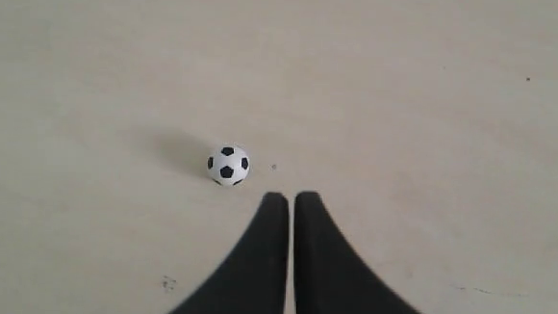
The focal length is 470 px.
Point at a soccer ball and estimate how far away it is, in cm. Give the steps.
Position in the image: (227, 162)
Edges: (207, 166), (248, 166)
Size in pixels = 248 − 207 = 41 px
True size ≈ 3.4 cm
Distance from the camera = focal length × true size ÷ size in pixels = 470 × 3.4 ÷ 41 = 39.0 cm
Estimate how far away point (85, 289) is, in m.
0.370
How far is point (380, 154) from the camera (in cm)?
43.0
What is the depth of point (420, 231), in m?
0.392
